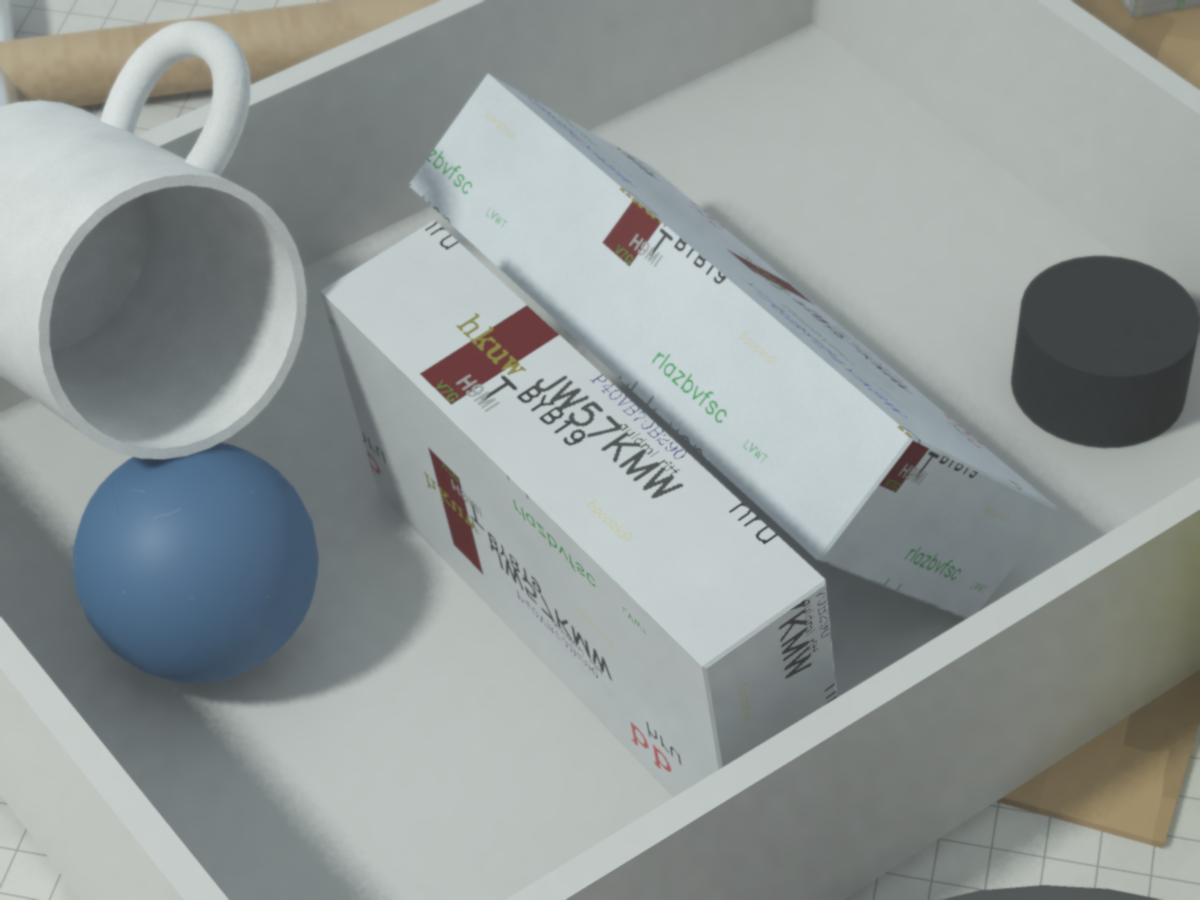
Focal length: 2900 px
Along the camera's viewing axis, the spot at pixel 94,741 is 702 mm out.
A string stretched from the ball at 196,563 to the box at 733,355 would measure 153 mm.
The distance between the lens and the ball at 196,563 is 763 mm.
